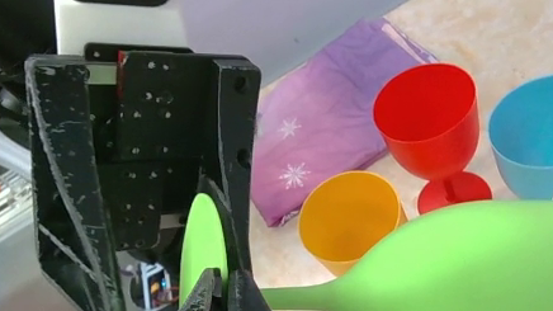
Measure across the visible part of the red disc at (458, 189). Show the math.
Real size ≈ 6.9 cm
Endpoints: (419, 198), (485, 183)
Size in pixels = √((485 − 419)² + (198 − 183)²) = 68 px
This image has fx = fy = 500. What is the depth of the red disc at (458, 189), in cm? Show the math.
Depth = focal length × real size / size in pixels = 500 × 6.9 / 68 = 50.7 cm
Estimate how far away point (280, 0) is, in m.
0.760
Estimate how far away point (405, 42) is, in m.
0.670
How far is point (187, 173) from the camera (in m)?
0.243
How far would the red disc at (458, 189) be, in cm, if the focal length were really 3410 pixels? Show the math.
Depth = focal length × real size / size in pixels = 3410 × 6.9 / 68 = 346.0 cm
